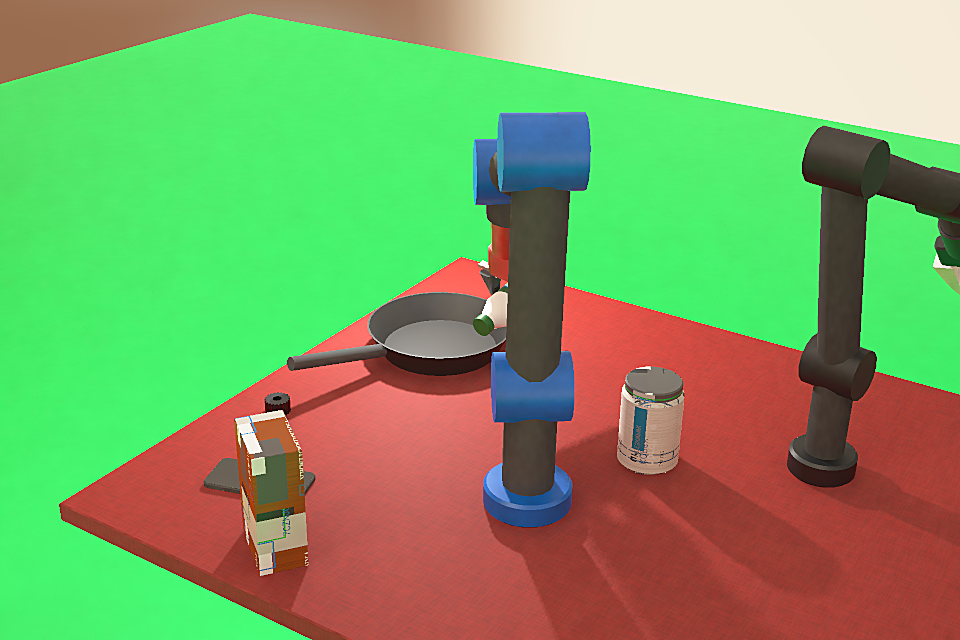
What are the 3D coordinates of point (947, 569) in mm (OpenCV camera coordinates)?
(590, 315, 1593)

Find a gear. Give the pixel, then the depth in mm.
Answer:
(277, 402), 1890 mm

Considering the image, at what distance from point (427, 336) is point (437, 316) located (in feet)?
0.217

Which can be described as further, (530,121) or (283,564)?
(283,564)

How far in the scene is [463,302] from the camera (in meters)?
2.178

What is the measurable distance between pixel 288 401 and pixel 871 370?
2.759ft

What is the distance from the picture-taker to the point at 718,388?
1.993 meters

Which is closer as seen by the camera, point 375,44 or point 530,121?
point 530,121

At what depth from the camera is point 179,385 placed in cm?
371.6

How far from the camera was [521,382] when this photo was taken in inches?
62.22

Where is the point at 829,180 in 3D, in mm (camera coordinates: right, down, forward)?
(418, -167, 1512)

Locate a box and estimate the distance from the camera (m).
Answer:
(272, 491), 1.512 m

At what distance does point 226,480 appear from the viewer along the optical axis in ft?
5.675

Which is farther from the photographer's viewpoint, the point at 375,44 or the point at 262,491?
the point at 375,44

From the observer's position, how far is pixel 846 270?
158.7 cm

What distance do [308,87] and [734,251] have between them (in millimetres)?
2701

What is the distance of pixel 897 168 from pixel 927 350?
2565 mm

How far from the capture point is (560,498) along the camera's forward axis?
5.441 ft

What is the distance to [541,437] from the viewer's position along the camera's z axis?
1.623 meters
